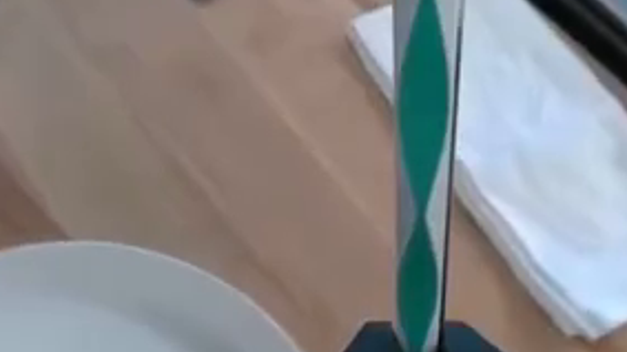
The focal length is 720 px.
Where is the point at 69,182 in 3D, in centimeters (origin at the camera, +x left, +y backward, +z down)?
(13.3, -40.4, 0.4)

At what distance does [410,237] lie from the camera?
3.51 inches

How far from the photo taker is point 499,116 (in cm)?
41.8

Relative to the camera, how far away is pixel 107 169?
16.08 inches

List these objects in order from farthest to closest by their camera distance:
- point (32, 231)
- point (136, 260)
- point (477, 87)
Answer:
point (477, 87) → point (32, 231) → point (136, 260)

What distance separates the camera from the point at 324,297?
1.208ft

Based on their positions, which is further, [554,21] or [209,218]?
[554,21]

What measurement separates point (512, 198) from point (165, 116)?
20.3 cm

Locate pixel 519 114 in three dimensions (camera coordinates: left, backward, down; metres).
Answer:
(-0.120, -0.419, -0.036)

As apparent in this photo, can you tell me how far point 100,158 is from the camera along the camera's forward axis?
413mm

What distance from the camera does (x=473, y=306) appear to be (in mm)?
366

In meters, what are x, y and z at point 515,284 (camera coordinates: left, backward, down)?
(-0.106, -0.372, 0.057)

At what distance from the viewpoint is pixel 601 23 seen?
1.469 feet

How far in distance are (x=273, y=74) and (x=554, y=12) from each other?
0.606ft

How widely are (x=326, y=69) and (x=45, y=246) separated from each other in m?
0.193

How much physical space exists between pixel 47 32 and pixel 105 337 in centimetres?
20.7

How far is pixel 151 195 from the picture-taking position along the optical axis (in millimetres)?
400

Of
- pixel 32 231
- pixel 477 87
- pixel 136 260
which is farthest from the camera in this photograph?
pixel 477 87

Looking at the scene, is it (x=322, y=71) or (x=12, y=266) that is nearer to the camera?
(x=12, y=266)

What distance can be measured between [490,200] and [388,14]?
0.142m

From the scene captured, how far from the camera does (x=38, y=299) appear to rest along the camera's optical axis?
1.176ft

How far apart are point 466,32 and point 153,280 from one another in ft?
0.795

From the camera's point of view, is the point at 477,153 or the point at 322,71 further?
the point at 322,71
